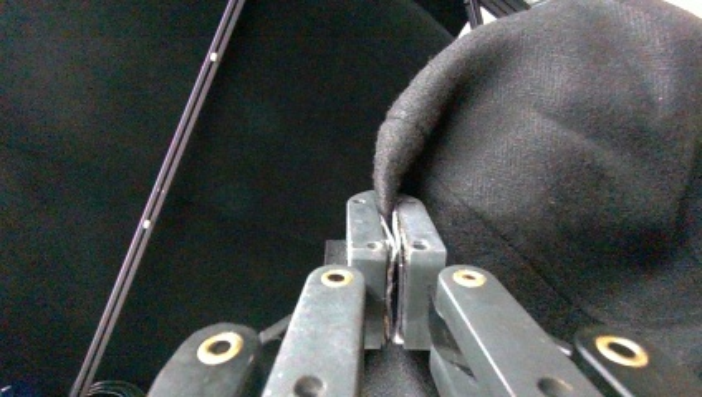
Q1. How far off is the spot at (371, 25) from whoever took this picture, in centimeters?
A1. 128.1 cm

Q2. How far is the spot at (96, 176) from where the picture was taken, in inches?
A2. 40.1 in

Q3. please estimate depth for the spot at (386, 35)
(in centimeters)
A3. 131.1 cm

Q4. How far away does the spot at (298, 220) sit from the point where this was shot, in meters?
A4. 1.294 m

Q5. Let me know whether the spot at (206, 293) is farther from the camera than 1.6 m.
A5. No

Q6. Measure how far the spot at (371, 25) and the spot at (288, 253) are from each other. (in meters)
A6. 0.871 m

